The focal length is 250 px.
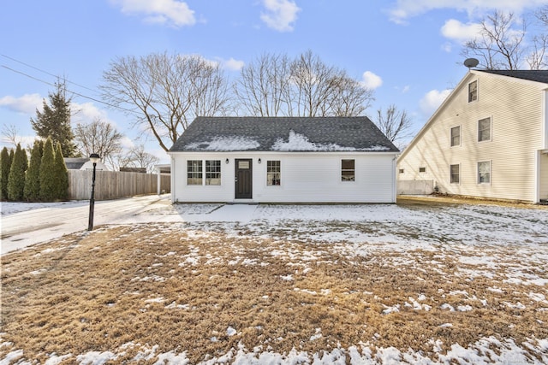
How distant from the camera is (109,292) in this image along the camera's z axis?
10.2 ft

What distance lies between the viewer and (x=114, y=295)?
120 inches

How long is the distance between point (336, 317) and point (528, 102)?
51.1 ft

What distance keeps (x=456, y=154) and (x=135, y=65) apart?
25043 millimetres

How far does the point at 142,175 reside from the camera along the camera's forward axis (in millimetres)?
19078

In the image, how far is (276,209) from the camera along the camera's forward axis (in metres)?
10.4

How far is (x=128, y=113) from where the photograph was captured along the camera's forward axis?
69.9ft

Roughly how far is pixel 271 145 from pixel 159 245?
331 inches

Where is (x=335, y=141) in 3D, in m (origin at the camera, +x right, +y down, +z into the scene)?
(3.18, -2.14, 12.91)

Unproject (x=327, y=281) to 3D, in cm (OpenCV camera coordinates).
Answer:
(74, 137, 342)

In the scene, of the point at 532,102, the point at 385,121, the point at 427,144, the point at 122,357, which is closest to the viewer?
the point at 122,357

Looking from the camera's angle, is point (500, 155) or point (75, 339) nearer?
point (75, 339)

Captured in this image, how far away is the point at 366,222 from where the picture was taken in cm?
763

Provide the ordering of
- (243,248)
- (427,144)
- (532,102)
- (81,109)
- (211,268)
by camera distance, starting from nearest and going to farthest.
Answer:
(211,268), (243,248), (532,102), (427,144), (81,109)

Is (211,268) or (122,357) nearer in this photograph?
(122,357)

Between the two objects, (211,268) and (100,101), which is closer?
(211,268)

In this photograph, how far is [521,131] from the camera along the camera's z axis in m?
12.1

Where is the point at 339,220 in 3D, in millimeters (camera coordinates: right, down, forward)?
(2123, 1221, 8047)

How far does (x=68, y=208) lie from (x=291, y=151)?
10.1 m

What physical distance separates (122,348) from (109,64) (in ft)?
80.3

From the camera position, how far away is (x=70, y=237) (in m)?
5.78

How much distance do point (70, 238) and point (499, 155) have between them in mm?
18572

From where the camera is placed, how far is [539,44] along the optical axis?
68.8ft
